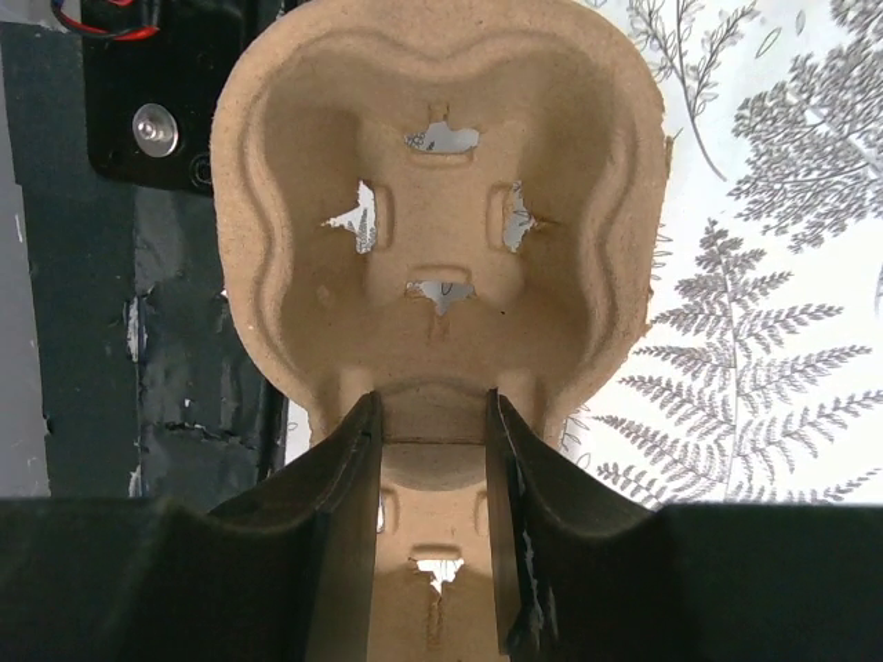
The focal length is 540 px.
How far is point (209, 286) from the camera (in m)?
0.235
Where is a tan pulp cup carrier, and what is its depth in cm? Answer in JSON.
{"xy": [323, 99], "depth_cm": 13.6}
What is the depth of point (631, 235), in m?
0.126
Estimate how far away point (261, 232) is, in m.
0.132
